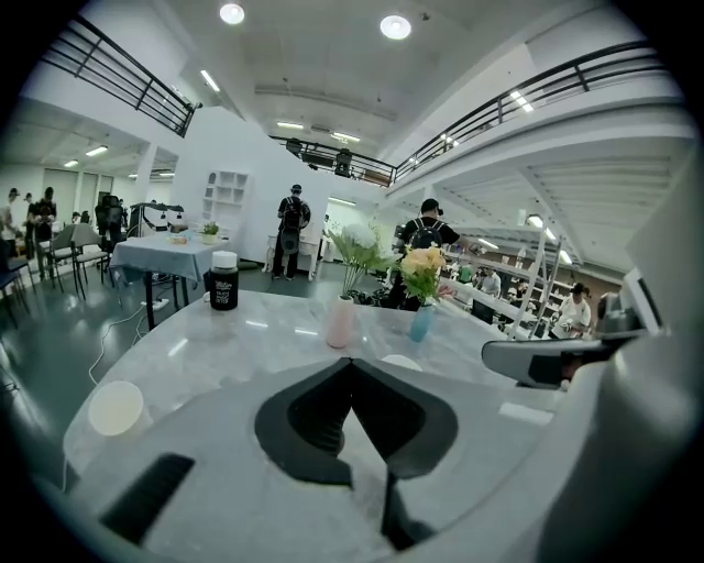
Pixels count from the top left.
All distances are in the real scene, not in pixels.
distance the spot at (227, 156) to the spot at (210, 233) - 2.99m
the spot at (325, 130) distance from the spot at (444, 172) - 4.37m
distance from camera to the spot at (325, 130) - 4.33m
